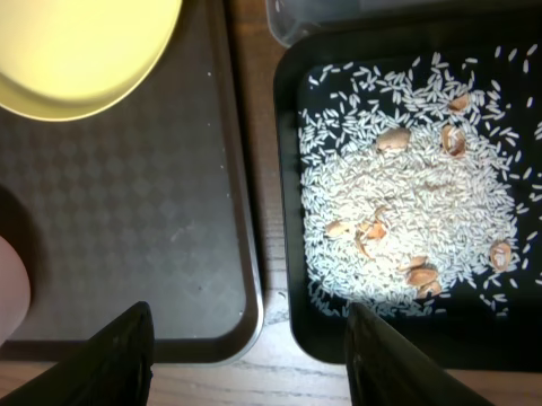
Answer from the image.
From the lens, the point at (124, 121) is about 0.25 metres away.
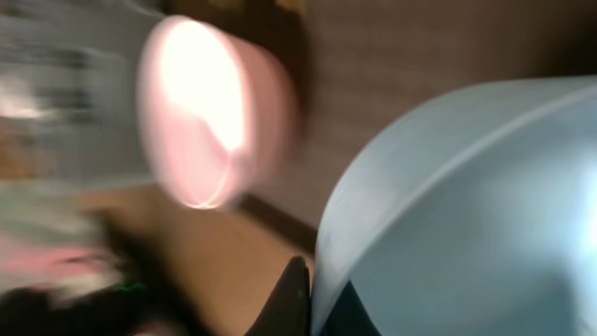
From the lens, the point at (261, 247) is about 0.28 metres away.
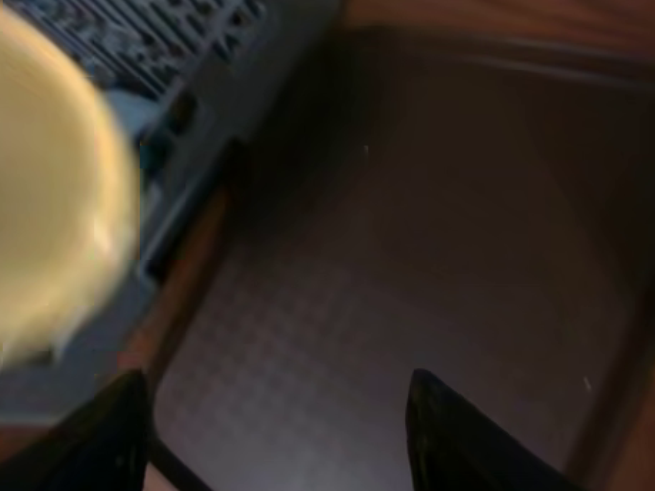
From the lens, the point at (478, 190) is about 0.33 metres away.
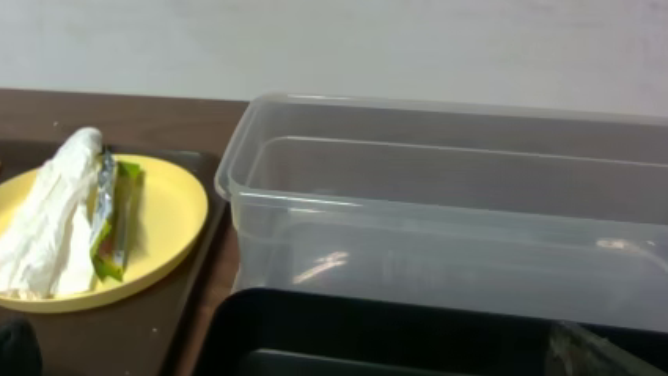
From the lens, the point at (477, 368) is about 0.29 metres away.
